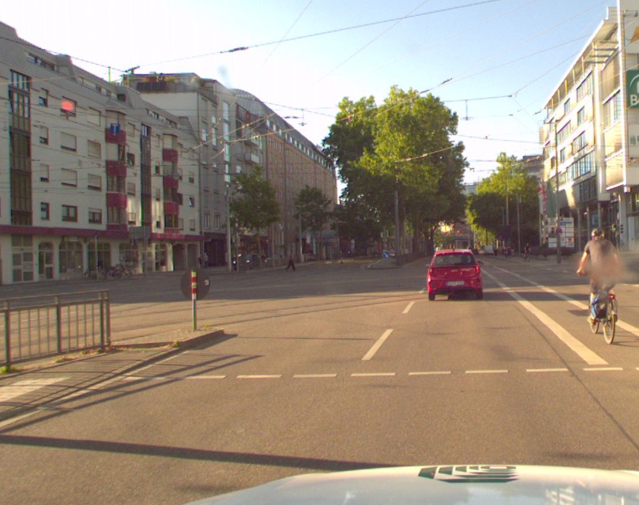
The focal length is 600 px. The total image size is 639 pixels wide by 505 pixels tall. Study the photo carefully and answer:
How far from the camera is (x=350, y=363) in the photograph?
7.78 metres

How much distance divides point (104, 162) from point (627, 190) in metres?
51.4

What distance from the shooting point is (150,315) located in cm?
1675

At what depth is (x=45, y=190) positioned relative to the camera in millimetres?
49559

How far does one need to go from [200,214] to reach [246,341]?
224 ft

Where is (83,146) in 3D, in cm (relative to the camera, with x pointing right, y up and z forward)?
(-1819, 863, 5434)

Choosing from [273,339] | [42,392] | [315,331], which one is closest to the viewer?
[42,392]

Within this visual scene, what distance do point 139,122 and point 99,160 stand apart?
835cm

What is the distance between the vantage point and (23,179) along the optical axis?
156 ft

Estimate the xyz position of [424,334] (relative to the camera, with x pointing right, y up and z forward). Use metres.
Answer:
(1.79, -1.35, 9.81)

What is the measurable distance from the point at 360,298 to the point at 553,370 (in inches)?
482

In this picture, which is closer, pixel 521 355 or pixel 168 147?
pixel 521 355

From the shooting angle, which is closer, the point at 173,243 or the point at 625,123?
the point at 625,123

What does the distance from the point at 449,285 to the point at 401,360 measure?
29.0 feet

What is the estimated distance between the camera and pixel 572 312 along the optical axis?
11966 millimetres

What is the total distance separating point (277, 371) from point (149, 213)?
5965cm

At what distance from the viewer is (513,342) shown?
28.1ft

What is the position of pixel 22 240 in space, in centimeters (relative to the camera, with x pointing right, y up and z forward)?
(-1953, 90, 4722)

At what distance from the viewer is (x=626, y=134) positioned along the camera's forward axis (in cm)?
5172

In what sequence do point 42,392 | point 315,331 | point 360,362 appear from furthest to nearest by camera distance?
point 315,331 → point 360,362 → point 42,392

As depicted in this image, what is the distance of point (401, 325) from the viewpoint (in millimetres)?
11151

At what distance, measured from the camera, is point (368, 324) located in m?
11.6

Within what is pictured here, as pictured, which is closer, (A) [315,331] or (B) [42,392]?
(B) [42,392]
